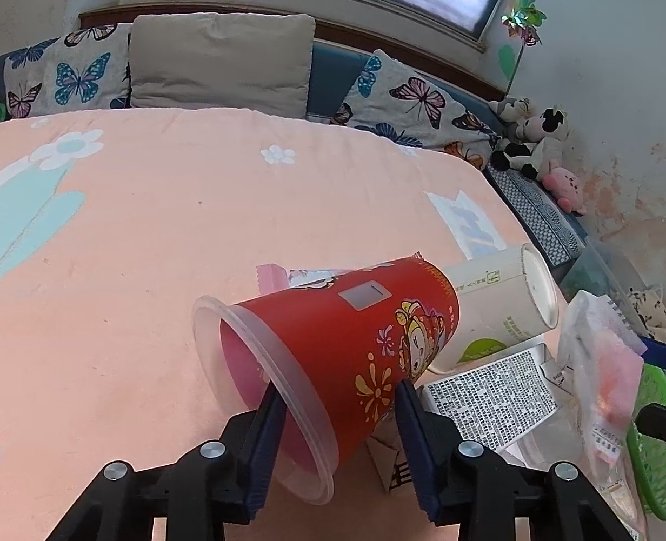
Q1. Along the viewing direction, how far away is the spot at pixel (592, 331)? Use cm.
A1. It's roughly 13.2 centimetres from the lens.

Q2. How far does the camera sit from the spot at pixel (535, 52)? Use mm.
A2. It's 1127 millimetres away.

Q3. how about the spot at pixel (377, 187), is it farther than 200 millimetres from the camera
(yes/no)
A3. yes

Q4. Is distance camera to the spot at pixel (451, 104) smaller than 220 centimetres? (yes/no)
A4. yes

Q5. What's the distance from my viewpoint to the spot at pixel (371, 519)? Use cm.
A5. It's 13.1 centimetres away.

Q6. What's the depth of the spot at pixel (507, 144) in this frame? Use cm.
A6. 118.0 centimetres or so.

